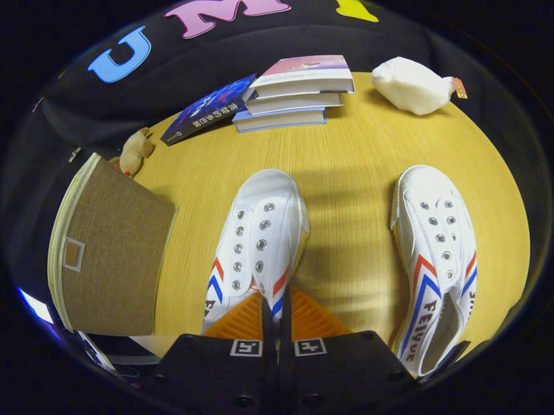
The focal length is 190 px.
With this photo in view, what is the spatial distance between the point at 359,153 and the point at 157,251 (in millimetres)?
331

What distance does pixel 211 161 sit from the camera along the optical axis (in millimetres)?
327

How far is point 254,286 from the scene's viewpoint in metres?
0.132

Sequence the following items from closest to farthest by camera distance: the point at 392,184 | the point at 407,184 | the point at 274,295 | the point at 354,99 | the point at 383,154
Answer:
the point at 274,295
the point at 407,184
the point at 392,184
the point at 383,154
the point at 354,99

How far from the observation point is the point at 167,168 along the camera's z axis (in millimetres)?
377

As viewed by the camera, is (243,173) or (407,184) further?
(243,173)

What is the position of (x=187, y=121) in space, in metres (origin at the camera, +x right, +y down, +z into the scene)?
(-0.201, -0.227, 0.354)

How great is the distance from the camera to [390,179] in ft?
0.653

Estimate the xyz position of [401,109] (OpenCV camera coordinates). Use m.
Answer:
(0.238, -0.220, 0.256)

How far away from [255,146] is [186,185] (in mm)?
148

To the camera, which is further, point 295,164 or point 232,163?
point 232,163

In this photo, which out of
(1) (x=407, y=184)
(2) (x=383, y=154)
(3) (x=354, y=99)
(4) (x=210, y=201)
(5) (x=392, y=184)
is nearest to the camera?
(1) (x=407, y=184)

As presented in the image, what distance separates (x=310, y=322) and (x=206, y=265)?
0.166m

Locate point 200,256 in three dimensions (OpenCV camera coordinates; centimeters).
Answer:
(-9.9, 7.2, 22.4)

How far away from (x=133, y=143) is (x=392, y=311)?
0.742 m

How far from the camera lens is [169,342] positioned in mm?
165

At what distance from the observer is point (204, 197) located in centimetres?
27.9

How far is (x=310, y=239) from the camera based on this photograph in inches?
7.62

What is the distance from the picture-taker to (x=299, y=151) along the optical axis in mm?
268

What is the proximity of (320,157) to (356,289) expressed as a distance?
0.196m

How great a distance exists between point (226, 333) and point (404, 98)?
41.2 centimetres

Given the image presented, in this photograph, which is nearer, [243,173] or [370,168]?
[370,168]

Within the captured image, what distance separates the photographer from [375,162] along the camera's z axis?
219 millimetres
